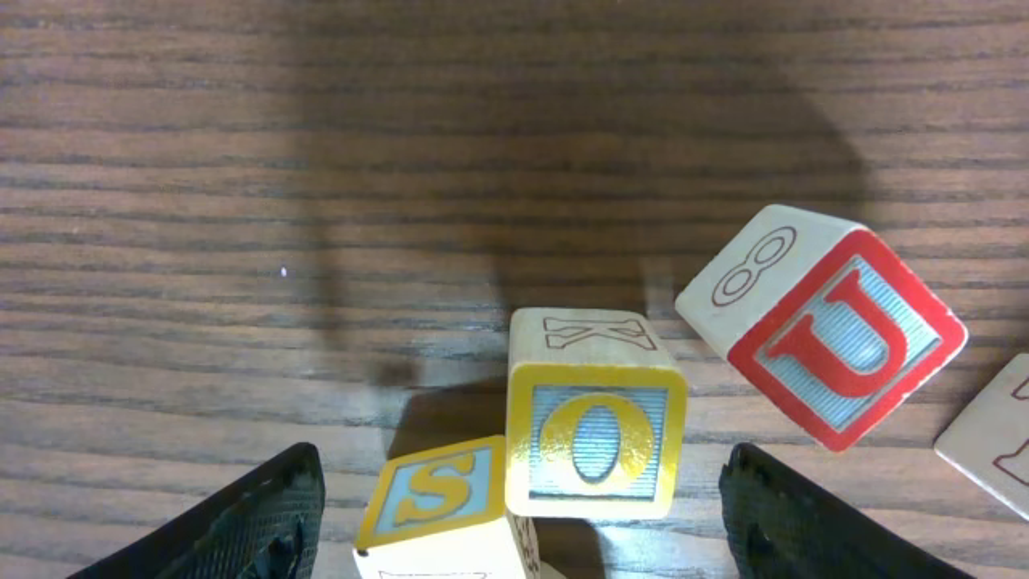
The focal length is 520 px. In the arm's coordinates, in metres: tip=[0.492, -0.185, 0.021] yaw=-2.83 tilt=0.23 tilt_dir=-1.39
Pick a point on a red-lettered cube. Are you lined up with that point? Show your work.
Red-lettered cube: pixel (809, 306)
Spot straight below the gripper: (513, 474)
Offset right in the picture ≈ 0.048 m
Offset up in the picture ≈ 0.034 m
Picture right, in the arm's axes = (cos(yaw), sin(yaw)) = (cos(-2.83), sin(-2.83)) = (-0.952, -0.307)
Picture up, in the arm's axes = (-sin(yaw), cos(yaw)) = (0.307, -0.952)
Move = offset right · picture right + offset up · picture up = 0.048 · (-0.952, -0.307) + 0.034 · (0.307, -0.952) = (-0.035, -0.047) m
Target = tip + move = (0.492, -0.185) + (-0.035, -0.047) = (0.457, -0.232) m
Length of the move = √((-0.035)² + (-0.047)²) = 0.059 m
Lined up (within 0.02 m)? 0.059 ≥ 0.02, so no
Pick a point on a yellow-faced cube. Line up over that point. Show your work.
Yellow-faced cube: pixel (595, 377)
Spot straight below the gripper: (513, 474)
Offset right in the picture ≈ 0.013 m
Offset up in the picture ≈ 0.022 m
Picture right, in the arm's axes = (cos(yaw), sin(yaw)) = (cos(-2.83), sin(-2.83)) = (-0.952, -0.307)
Picture up, in the arm's axes = (-sin(yaw), cos(yaw)) = (0.307, -0.952)
Move = offset right · picture right + offset up · picture up = 0.013 · (-0.952, -0.307) + 0.022 · (0.307, -0.952) = (-0.006, -0.025) m
Target = tip + move = (0.492, -0.185) + (-0.006, -0.025) = (0.486, -0.210) m
Length of the move = √((-0.006)² + (-0.025)²) = 0.026 m
Already lined up (within 0.02 m)? 0.026 ≥ 0.02, so no
